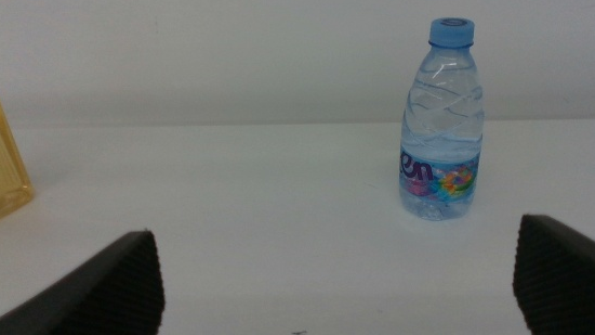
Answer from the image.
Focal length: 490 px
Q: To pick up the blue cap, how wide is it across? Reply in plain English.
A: I'd put it at 3.0 centimetres.
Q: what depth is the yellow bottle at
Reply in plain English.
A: The yellow bottle sits about 45.4 centimetres away.
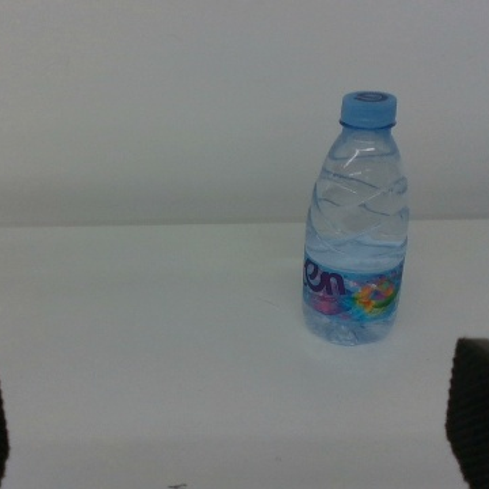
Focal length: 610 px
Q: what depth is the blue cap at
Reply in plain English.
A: The blue cap sits about 35.5 centimetres away.
